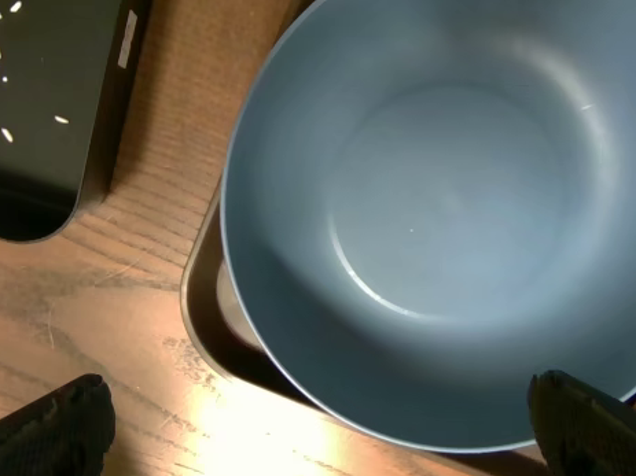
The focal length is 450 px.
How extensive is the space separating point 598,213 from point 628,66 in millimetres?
68

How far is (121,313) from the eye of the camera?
22.9cm

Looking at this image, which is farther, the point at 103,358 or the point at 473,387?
the point at 103,358

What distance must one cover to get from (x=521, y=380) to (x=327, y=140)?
0.475 feet

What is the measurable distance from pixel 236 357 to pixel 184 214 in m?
0.08

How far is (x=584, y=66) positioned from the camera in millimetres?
191

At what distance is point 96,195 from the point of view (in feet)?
0.66

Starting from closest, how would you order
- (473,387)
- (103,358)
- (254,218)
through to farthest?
1. (254,218)
2. (473,387)
3. (103,358)

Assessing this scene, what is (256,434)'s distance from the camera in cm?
24.3

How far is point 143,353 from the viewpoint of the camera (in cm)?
23.3

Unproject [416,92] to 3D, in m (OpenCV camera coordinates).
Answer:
(0.046, -0.068, 0.207)

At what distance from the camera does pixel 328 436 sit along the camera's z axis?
24.3 centimetres

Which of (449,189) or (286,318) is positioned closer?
(286,318)

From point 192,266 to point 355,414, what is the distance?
9.9cm

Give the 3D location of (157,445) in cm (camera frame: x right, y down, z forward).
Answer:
(-8.8, 11.4, 24.3)

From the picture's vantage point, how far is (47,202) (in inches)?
8.48

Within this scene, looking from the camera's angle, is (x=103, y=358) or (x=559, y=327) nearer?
(x=559, y=327)

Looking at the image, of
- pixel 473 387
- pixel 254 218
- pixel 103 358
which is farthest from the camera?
pixel 103 358

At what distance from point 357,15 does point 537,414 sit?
0.489 feet

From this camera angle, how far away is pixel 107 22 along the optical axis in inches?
7.98

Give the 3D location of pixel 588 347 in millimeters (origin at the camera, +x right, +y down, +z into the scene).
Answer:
(123, 50, 201)

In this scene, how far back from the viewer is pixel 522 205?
21.9 centimetres

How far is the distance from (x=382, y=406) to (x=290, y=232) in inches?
3.47
